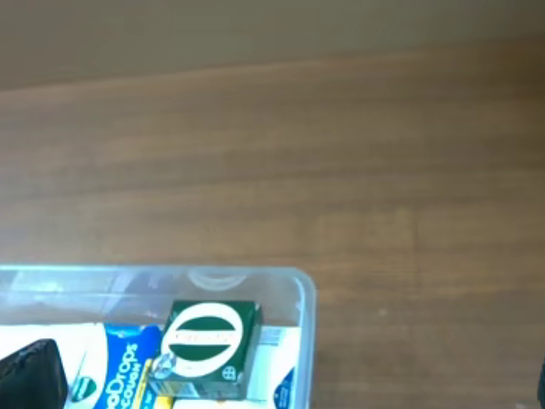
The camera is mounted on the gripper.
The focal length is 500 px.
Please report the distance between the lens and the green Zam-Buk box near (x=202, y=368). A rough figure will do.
32 centimeters.

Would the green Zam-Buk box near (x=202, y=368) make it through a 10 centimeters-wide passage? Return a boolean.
True

